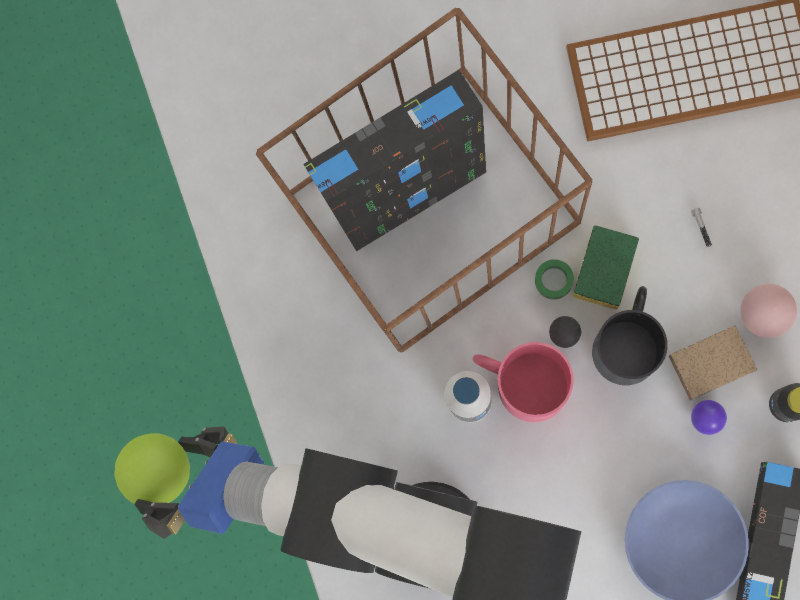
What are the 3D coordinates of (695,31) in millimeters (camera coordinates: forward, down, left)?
(1647, -344, -379)

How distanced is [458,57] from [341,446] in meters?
0.529

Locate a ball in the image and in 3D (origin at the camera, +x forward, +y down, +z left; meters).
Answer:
[565, 331], at (1.580, 0.039, -0.204)

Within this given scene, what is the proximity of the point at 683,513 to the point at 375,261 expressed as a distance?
49.6 cm

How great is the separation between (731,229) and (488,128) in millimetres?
335

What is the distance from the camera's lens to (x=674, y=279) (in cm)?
161.8

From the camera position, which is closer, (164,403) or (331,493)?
(331,493)

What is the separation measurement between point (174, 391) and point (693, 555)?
119.8 cm

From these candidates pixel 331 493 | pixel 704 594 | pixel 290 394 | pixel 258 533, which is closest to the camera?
pixel 331 493

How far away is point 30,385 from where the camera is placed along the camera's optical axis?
2.479m

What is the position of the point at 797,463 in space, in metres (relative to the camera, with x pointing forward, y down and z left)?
(1.573, 0.200, -0.487)

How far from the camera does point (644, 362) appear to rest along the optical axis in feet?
5.256

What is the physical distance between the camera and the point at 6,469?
245.8 centimetres

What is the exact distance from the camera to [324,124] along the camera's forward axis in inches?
66.35

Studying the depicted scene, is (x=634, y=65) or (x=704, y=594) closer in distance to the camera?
(x=704, y=594)

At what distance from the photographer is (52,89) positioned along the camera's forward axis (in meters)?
2.566

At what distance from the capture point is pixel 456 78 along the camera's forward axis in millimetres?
1381

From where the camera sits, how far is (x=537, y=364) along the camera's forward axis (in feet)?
5.289
